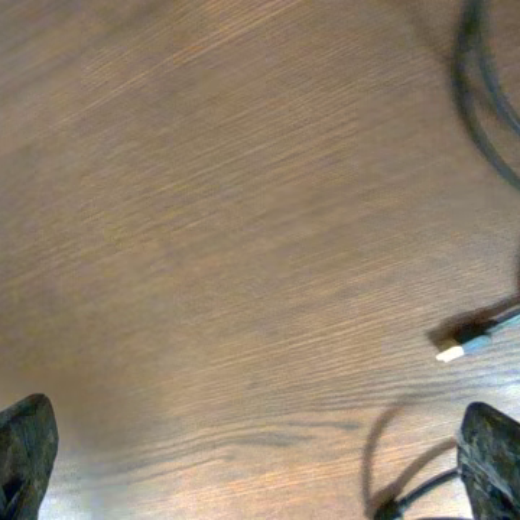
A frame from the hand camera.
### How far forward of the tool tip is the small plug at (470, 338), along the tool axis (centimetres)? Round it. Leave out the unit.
17

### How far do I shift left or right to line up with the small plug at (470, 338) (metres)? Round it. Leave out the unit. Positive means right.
+0.13

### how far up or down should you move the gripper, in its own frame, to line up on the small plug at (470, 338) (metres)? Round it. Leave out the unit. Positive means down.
+0.10

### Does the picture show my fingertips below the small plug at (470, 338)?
yes

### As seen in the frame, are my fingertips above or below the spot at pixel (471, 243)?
below

